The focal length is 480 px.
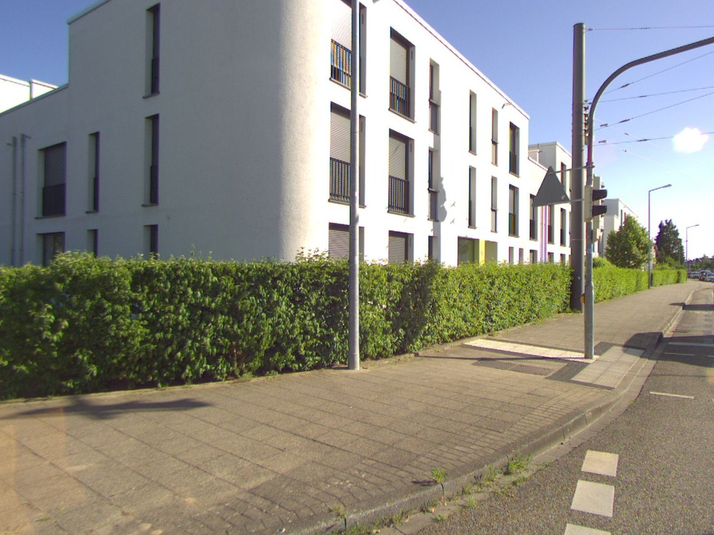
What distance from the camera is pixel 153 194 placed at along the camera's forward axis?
528 inches

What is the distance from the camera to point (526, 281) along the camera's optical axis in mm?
12563

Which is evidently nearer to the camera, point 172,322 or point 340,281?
point 172,322

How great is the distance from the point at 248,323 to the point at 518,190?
64.7ft

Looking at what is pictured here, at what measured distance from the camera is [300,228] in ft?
36.0

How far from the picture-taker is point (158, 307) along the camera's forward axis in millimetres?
5601

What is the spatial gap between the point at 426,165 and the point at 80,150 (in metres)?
10.9

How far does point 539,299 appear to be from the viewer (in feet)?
44.1

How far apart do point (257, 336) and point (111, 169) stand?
1050 centimetres

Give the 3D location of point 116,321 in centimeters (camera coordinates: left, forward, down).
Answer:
(261, 540, 57)

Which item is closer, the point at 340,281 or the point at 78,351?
the point at 78,351

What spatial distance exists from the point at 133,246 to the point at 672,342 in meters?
13.9

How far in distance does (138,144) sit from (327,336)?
978cm

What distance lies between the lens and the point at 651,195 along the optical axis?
39.8 meters

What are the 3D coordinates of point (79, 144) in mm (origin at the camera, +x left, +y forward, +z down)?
(8657, 15561, -3707)

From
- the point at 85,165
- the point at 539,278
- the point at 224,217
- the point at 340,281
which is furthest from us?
the point at 85,165

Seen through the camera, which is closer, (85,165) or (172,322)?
(172,322)

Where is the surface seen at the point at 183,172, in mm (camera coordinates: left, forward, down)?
(4320, 12272, -2297)

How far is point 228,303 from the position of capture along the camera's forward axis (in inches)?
232

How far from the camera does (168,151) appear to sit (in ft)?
41.6

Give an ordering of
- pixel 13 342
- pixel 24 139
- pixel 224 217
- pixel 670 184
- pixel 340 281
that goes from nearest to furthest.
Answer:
pixel 13 342, pixel 340 281, pixel 224 217, pixel 24 139, pixel 670 184

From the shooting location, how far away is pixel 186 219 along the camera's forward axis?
1218cm

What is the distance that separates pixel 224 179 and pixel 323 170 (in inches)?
90.2
